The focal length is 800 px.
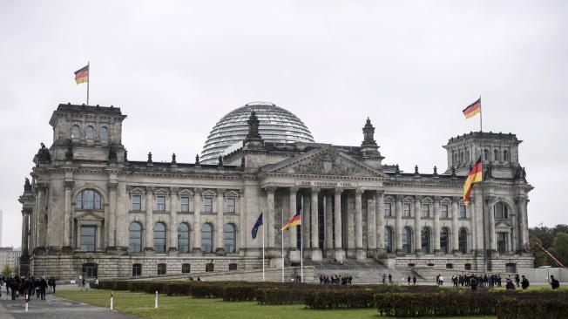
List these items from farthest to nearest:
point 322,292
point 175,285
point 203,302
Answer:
point 175,285 > point 203,302 > point 322,292

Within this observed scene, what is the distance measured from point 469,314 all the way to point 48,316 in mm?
21055

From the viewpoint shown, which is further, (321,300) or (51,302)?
(51,302)

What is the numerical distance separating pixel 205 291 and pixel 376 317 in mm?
23626

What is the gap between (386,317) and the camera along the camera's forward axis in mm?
37938

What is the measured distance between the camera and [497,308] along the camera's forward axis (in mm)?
37375

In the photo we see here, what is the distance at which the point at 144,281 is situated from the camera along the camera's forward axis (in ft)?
245

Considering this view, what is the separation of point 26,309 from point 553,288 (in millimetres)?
35906

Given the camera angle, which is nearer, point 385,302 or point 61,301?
point 385,302

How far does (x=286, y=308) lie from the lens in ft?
153

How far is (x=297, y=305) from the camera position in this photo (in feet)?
163

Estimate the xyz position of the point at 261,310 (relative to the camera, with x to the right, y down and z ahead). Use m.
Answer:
(-1.23, 8.35, 44.28)

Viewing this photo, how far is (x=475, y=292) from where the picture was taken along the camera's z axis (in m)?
41.7

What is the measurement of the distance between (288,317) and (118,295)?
92.3ft

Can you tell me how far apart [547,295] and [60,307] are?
94.1 ft

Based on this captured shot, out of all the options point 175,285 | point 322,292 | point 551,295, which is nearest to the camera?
point 551,295

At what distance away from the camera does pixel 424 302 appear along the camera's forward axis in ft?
125

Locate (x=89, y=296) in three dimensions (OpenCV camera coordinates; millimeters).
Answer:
(-15325, 10800, 63094)

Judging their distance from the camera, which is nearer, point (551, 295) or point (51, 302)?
point (551, 295)

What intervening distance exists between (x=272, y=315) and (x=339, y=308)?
19.2ft

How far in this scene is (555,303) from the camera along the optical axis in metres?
30.3

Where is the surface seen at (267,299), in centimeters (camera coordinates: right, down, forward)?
(-101, 872, 5000)

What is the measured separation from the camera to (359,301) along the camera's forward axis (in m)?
45.7
